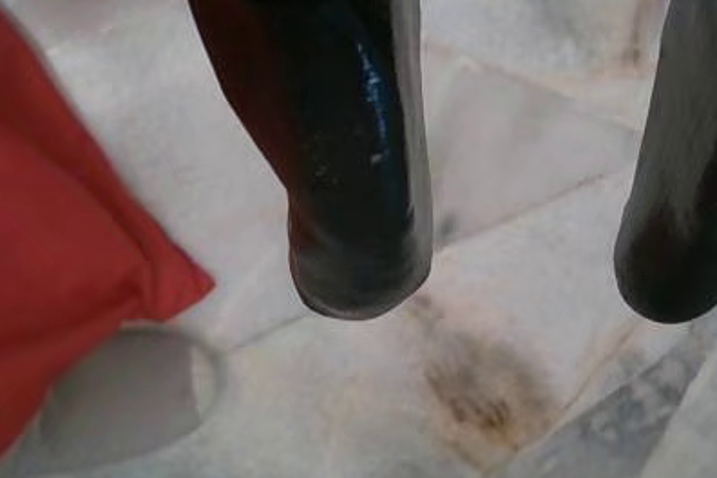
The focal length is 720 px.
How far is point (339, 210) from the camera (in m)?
0.07
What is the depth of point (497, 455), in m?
0.77
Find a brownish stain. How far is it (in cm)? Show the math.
Location: (493, 402)
Endpoints: (433, 398), (511, 348)
Span in pixels = sqrt((511 - 433)**2 + (398 - 348)**2) = 93 px
Actual span ~ 9.3 cm
Distance from the camera = focal length * actual span / span in pixels = 720 * 9.3 / 93 = 72.0 cm
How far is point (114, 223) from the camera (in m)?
0.50
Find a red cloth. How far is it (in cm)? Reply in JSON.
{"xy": [19, 252], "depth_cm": 41.9}
